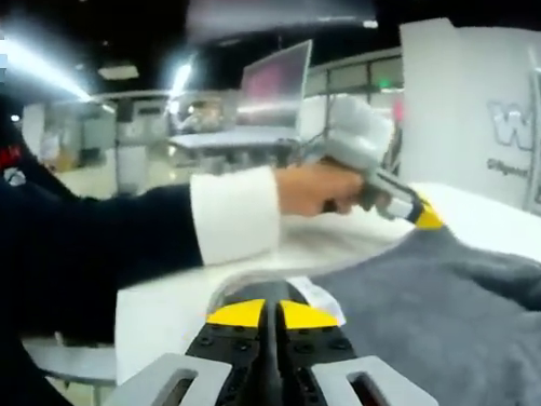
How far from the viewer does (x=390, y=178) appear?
0.831 ft

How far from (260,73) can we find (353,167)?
1.742 ft

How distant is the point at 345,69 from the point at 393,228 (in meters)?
4.268

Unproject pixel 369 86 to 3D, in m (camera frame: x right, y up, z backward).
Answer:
(1.675, 1.928, -3.227)

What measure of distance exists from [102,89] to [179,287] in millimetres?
5580

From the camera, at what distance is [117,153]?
278.3 centimetres

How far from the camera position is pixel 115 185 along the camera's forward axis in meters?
2.944

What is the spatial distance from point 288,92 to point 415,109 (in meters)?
2.409

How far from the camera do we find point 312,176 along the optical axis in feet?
0.752

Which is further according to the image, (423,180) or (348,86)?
(348,86)

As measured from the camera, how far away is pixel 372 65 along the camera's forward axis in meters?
3.071

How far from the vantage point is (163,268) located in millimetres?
201

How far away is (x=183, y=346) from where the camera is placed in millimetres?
128

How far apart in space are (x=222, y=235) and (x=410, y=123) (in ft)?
8.983

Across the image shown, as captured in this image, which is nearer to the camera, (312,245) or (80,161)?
(312,245)

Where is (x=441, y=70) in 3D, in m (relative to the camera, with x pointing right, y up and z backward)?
(1.915, 1.451, -1.696)

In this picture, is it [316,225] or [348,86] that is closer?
[316,225]

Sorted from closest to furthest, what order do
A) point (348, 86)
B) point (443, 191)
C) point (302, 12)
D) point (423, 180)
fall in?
1. point (302, 12)
2. point (443, 191)
3. point (423, 180)
4. point (348, 86)

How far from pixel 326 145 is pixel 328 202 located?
6.1cm

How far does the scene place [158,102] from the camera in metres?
4.112

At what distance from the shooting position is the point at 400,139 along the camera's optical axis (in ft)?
7.569

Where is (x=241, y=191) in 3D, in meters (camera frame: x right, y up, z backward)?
(-0.028, 0.011, -0.221)

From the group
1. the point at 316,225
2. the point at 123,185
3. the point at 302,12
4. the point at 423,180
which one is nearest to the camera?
the point at 316,225
